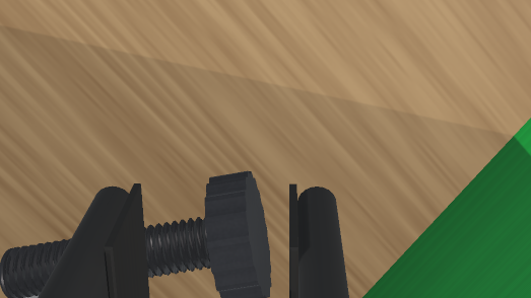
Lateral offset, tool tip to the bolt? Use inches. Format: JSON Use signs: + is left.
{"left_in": 0.6}

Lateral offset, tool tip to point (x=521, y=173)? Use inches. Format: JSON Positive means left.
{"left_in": -2.4}

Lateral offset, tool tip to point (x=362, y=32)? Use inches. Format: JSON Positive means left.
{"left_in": -1.1}

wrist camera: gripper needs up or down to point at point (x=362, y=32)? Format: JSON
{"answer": "up"}

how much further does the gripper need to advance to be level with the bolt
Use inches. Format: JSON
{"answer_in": 1.9}

